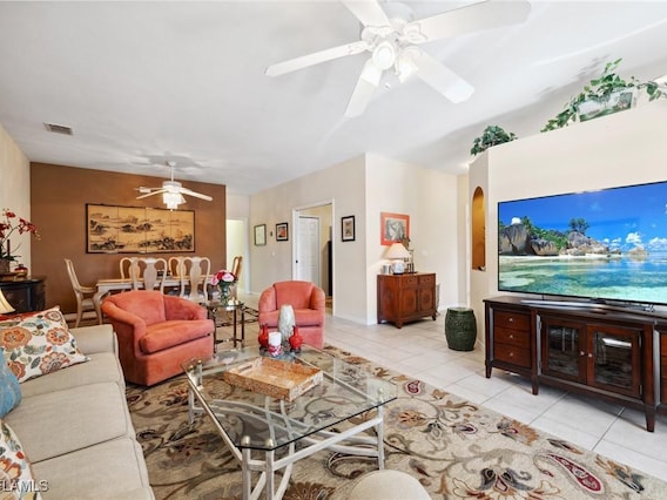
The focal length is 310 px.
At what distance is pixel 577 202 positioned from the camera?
2.44 metres

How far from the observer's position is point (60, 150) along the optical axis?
4728 millimetres

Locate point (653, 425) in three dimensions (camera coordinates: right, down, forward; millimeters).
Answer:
(2041, 1119, 1918)

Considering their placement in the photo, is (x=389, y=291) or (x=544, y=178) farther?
(x=389, y=291)

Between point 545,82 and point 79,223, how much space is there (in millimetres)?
7049

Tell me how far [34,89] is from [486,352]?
15.9 feet

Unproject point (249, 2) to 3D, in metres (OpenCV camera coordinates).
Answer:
(-0.51, -1.50, 1.91)

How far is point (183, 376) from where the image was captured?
2.91 meters

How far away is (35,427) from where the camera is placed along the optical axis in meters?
1.33

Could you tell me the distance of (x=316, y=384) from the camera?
1.80 metres

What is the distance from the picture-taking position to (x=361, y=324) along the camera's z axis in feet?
16.2

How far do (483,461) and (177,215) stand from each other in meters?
6.52

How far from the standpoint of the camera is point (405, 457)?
68.8 inches

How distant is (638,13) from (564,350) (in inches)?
93.7

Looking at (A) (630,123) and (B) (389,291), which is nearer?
(A) (630,123)

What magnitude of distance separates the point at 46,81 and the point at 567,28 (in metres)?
4.23

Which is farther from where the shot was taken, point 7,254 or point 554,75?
point 7,254

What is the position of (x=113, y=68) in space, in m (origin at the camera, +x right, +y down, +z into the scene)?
(-1.81, -1.50, 2.63)

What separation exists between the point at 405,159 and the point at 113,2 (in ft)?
13.6

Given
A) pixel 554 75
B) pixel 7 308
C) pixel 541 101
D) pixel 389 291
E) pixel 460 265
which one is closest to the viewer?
pixel 7 308

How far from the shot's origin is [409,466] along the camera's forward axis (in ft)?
5.50

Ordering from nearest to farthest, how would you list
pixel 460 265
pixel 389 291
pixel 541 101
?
pixel 541 101, pixel 389 291, pixel 460 265

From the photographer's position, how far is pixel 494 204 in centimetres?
326
